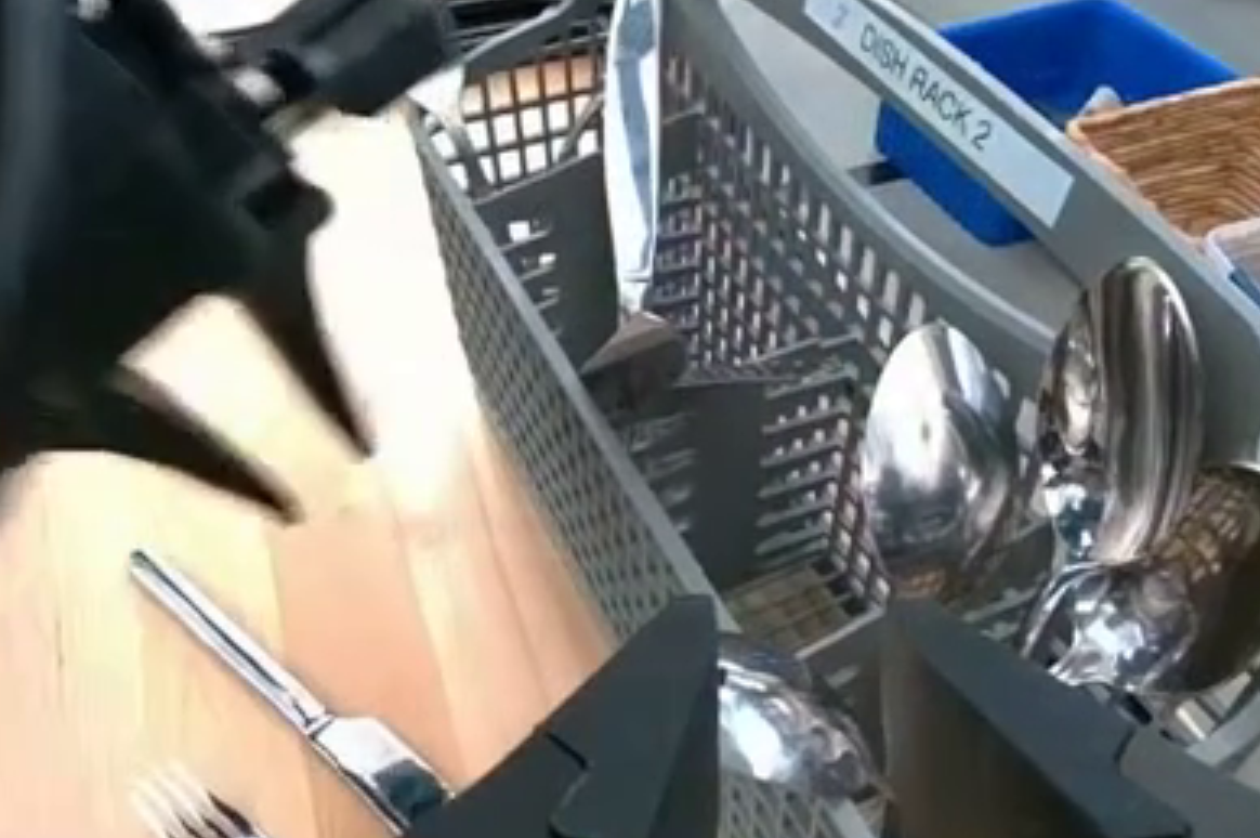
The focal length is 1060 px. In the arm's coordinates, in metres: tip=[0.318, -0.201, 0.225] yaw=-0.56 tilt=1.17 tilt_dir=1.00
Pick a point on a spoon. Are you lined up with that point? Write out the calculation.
Spoon: at (936, 475)
Going straight down, the gripper lands: below the image
Error right in the image ~ 0.038 m
Error up in the image ~ 0.085 m
Image right, in the arm's axes = (cos(yaw), sin(yaw)) = (cos(-0.56), sin(-0.56)) = (0.847, -0.531)
Image up, in the arm's axes = (-sin(yaw), cos(yaw)) = (0.531, 0.847)
Move = error right * image right + error up * image up = 0.038 * (0.847, -0.531) + 0.085 * (0.531, 0.847) = (0.077, 0.052) m
Target = tip + move = (0.318, -0.201) + (0.077, 0.052) = (0.395, -0.149) m
Distance to move = sqrt(0.077**2 + 0.052**2) = 0.093 m
Lined up (within 0.02 m)? 0.093 >= 0.02, so no
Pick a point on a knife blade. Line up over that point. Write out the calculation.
Knife blade: at (365, 751)
Going straight down, the gripper lands: below the image
Error right in the image ~ -0.115 m
Error up in the image ~ 0.118 m
Image right, in the arm's axes = (cos(yaw), sin(yaw)) = (cos(-0.56), sin(-0.56)) = (0.847, -0.531)
Image up, in the arm's axes = (-sin(yaw), cos(yaw)) = (0.531, 0.847)
Move = error right * image right + error up * image up = -0.115 * (0.847, -0.531) + 0.118 * (0.531, 0.847) = (-0.035, 0.161) m
Target = tip + move = (0.318, -0.201) + (-0.035, 0.161) = (0.283, -0.040) m
Distance to move = sqrt((-0.035)**2 + 0.161**2) = 0.165 m
Lined up already (within 0.02 m)? 0.165 >= 0.02, so no
